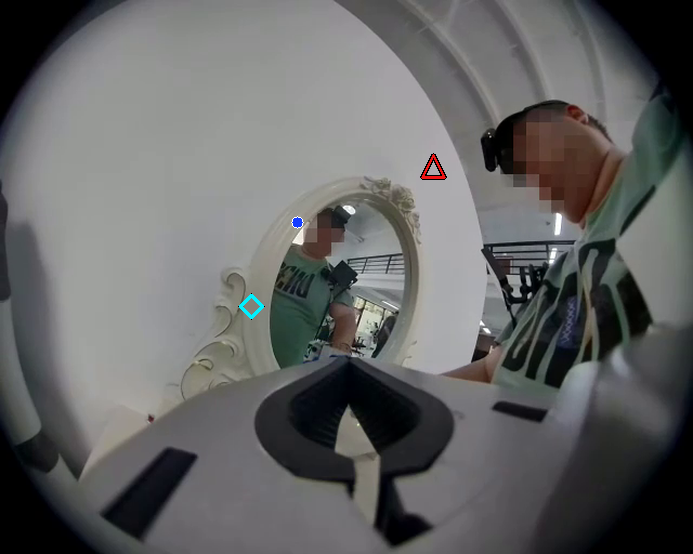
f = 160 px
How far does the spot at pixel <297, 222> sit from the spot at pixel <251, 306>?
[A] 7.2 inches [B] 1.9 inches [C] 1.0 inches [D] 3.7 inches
[A] 7.2 inches
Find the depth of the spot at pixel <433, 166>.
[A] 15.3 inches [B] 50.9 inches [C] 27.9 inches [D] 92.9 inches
[C] 27.9 inches
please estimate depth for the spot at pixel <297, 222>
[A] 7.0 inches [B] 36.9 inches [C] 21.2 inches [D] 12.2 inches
[D] 12.2 inches
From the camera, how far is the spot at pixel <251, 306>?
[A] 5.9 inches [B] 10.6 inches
[B] 10.6 inches
